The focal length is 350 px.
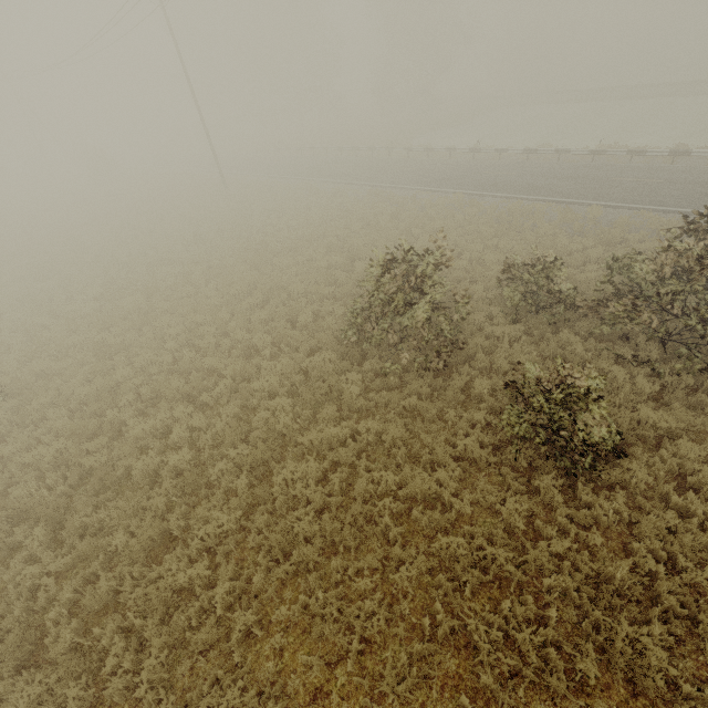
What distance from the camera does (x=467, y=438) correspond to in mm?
7523

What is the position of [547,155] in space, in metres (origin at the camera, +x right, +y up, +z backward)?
(13.81, 14.21, -25.33)

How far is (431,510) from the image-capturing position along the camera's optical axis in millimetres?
6977

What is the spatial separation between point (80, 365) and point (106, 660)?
10.2 metres

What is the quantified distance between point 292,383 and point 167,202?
25.5 meters

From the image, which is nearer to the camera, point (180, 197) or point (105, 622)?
point (105, 622)

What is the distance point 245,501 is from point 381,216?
16.3 m

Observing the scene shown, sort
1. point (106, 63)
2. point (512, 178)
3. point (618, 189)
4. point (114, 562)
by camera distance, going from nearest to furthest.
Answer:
point (114, 562)
point (618, 189)
point (512, 178)
point (106, 63)

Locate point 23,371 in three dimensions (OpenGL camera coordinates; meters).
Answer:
(-11.29, -0.59, -12.10)

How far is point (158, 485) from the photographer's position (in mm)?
8070

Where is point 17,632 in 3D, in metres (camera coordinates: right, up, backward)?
(-5.70, -4.71, -5.99)

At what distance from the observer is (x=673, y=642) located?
491 cm

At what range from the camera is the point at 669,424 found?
7.29 meters

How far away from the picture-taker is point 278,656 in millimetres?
5523

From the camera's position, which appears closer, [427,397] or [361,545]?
[361,545]

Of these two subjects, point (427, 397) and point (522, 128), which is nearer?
point (427, 397)

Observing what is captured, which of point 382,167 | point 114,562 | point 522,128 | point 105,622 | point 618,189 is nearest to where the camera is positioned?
point 105,622

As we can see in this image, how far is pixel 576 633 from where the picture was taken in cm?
527
